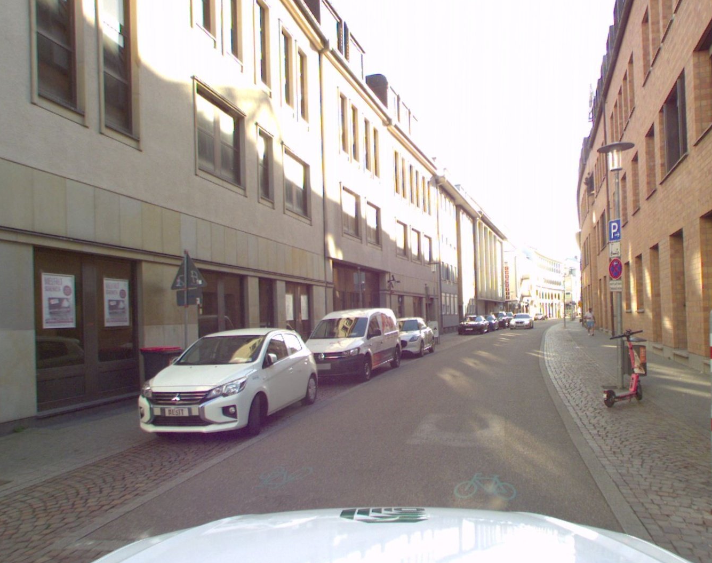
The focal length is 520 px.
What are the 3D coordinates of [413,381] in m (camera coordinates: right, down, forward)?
(1.31, 2.26, 11.63)

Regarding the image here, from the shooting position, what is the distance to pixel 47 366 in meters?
8.30

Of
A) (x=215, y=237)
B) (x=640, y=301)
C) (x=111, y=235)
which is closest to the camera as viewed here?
(x=111, y=235)

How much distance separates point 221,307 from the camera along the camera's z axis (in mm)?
13280

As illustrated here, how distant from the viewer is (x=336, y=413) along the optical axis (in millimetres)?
8372

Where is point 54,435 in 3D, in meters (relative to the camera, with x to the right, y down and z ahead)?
(-4.23, 2.14, 7.32)

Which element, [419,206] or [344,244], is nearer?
[344,244]

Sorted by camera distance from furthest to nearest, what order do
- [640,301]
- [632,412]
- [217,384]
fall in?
1. [640,301]
2. [632,412]
3. [217,384]

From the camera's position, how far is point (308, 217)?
19.1m

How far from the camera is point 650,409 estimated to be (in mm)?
7914

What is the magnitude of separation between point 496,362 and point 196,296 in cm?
873

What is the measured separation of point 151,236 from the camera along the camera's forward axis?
35.0 feet

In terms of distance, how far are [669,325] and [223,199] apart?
13129 millimetres

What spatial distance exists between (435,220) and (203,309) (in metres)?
28.3

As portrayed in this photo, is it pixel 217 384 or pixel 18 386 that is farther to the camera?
pixel 18 386

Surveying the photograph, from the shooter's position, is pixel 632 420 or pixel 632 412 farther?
pixel 632 412

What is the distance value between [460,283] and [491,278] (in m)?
18.2

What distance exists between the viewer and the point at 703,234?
11506 millimetres

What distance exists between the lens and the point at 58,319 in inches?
338

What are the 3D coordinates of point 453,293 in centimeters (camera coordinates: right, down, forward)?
(814, 101, 4303)

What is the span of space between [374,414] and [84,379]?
5081 mm

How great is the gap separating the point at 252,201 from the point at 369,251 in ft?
35.4

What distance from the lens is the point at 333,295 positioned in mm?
20955
